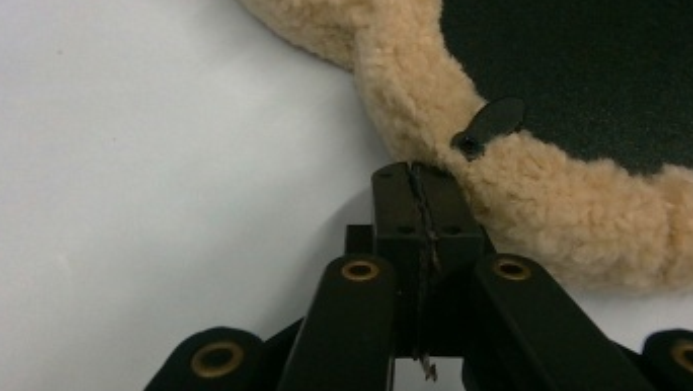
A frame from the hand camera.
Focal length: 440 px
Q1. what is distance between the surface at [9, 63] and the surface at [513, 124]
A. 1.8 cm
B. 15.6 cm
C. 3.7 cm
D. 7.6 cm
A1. B

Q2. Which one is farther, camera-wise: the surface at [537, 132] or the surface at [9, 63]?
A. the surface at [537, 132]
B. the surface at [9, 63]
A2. B

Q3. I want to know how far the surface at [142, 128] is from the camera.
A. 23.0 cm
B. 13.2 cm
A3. B

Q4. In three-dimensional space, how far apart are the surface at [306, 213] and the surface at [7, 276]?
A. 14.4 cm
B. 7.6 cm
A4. B

